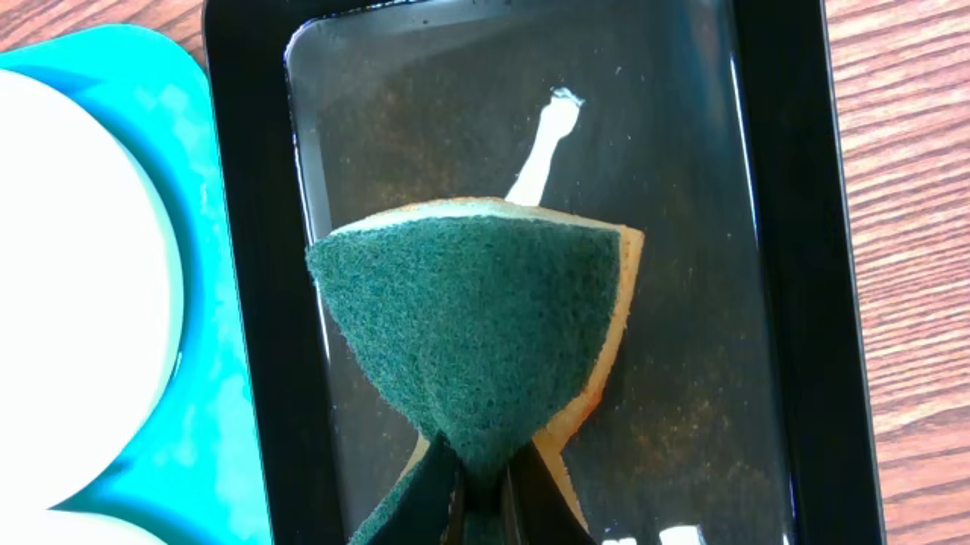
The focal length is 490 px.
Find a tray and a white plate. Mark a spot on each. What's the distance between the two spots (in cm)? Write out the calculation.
Tray: at (729, 429), depth: about 17.8 cm
White plate: at (88, 252), depth: about 20.9 cm
Offset across the image: about 26.8 cm
Depth offset = 20.9 - 17.8 = 3.1 cm
Total distance = sqrt(offset across the image^2 + depth offset^2) = sqrt(26.8^2 + 3.1^2) = 27.0 cm
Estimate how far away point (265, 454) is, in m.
0.17
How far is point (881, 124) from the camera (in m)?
0.17
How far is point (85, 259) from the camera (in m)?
0.21
